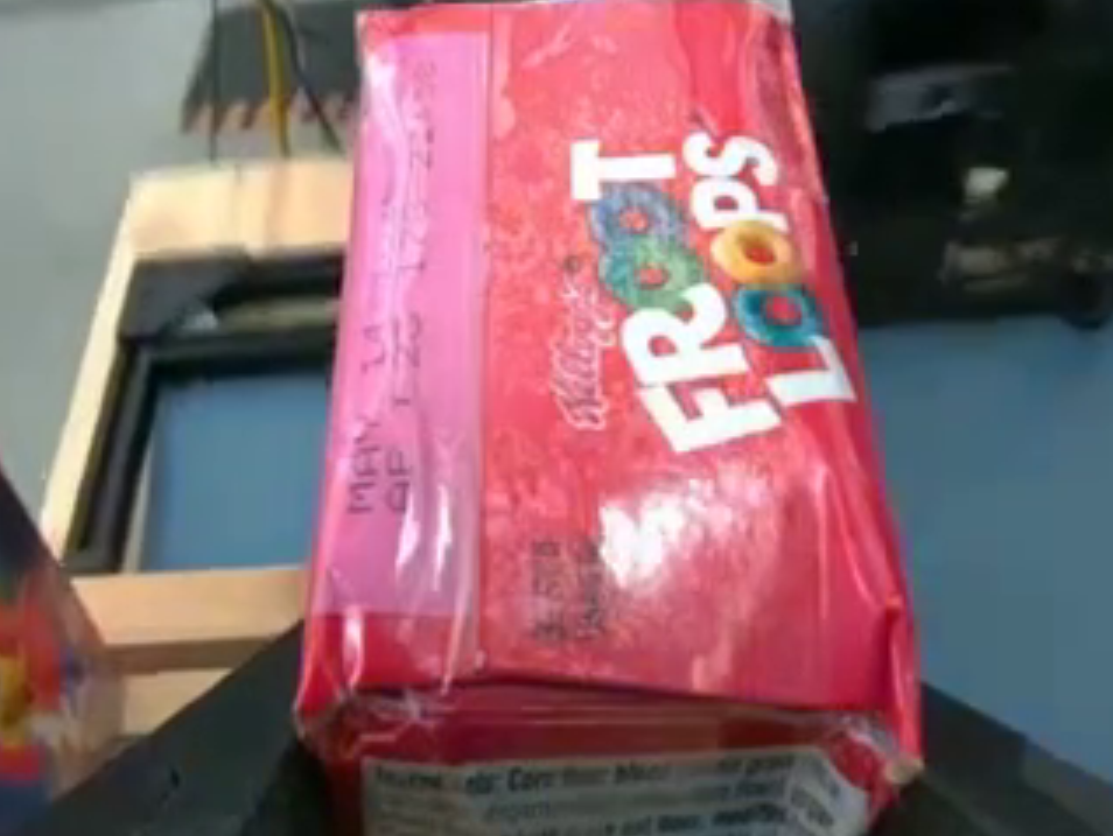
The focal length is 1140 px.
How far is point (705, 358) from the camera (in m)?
0.076
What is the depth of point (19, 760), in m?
0.191
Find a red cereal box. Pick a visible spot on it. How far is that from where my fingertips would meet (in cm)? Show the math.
Where the fingertips would meet: at (553, 645), depth ≈ 11.0 cm
Red cereal box: at (614, 680), depth ≈ 6.5 cm
Ahead = object depth - fingertip depth = 6.5 - 11.0 = -4.5 cm
Right of the fingertips ≈ -0.1 cm
Down from the fingertips ≈ -0.6 cm
Total distance = √(ahead² + right² + down²) = √((-4.5)² + (-0.1)² + (-0.6)²) = 4.5 cm
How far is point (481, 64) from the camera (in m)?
0.093
